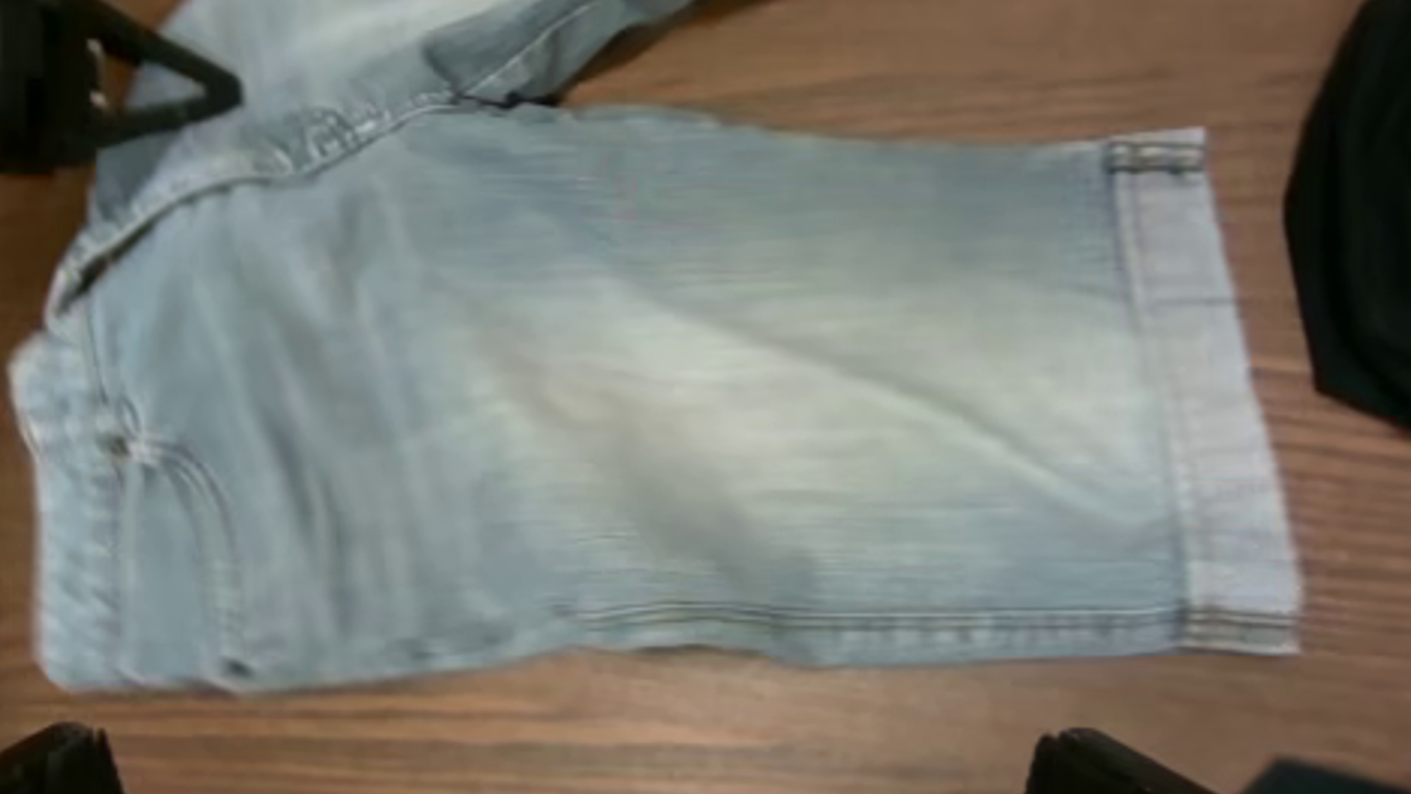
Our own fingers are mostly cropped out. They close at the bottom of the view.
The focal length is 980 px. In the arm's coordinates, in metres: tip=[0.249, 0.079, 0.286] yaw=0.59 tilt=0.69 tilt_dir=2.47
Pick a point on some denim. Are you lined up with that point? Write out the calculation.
Denim: at (512, 380)
Where the gripper would land if lowered straight down: (763, 682)
Gap right in the picture ≈ -0.098 m
Gap up in the picture ≈ 0.122 m
Picture right, in the arm's axes = (cos(yaw), sin(yaw)) = (cos(0.59), sin(0.59)) = (0.831, 0.556)
Picture up, in the arm's axes = (-sin(yaw), cos(yaw)) = (-0.556, 0.831)
Move = gap right × picture right + gap up × picture up = -0.098 × (0.831, 0.556) + 0.122 × (-0.556, 0.831) = (-0.149, 0.047) m
New position = tip + move = (0.249, 0.079) + (-0.149, 0.047) = (0.100, 0.126) m
Distance to move = √((-0.149)² + 0.047²) = 0.156 m
Lined up (within 0.02 m)? 0.156 ≥ 0.02, so no
